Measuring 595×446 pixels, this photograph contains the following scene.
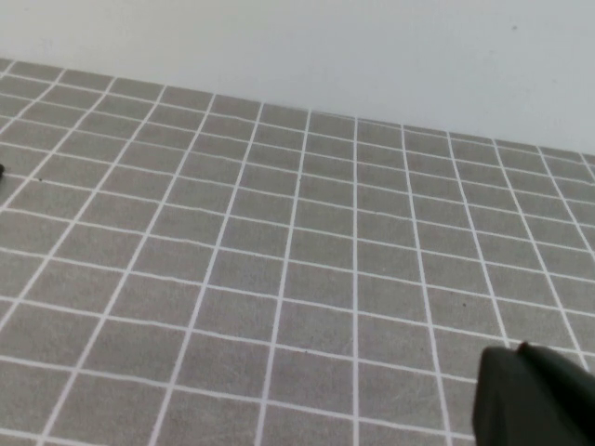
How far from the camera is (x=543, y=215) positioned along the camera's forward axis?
0.306 metres

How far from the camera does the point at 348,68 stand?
33.6 cm

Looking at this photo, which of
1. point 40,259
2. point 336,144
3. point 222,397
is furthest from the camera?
point 336,144

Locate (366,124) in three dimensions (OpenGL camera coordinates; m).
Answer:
(0.044, 0.070, -0.353)

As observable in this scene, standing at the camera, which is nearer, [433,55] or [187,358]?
[187,358]

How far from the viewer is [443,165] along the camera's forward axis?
33.0 cm

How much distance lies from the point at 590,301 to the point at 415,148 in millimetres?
133

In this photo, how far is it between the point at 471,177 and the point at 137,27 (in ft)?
0.689

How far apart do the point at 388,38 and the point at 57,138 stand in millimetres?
188

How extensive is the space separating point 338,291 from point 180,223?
0.076m

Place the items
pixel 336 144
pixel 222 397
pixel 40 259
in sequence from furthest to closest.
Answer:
pixel 336 144 > pixel 40 259 > pixel 222 397

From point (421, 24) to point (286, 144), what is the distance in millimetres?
101

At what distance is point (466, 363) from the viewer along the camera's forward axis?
215 mm

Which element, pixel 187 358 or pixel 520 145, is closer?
pixel 187 358

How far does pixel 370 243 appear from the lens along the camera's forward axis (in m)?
0.261

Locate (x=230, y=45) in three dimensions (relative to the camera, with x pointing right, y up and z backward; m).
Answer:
(-0.038, 0.110, -0.330)

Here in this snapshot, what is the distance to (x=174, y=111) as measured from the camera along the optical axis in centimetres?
32.5

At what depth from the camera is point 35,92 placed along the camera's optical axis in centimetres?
31.3

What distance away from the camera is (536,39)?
1.057 ft

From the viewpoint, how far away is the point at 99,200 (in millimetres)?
252

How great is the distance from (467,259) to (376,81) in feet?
0.437

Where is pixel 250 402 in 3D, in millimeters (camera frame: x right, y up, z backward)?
(-15, -55, -185)

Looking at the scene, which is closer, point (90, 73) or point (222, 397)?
point (222, 397)
